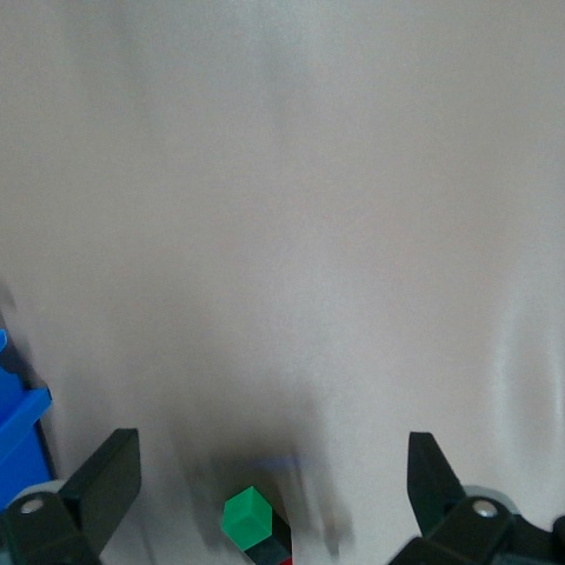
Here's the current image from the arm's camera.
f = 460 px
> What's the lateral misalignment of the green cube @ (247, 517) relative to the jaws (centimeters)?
left 4.2cm
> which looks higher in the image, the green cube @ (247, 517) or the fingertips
the fingertips
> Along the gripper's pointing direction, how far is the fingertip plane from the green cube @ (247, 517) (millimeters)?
243mm
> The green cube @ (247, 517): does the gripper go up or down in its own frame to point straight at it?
down
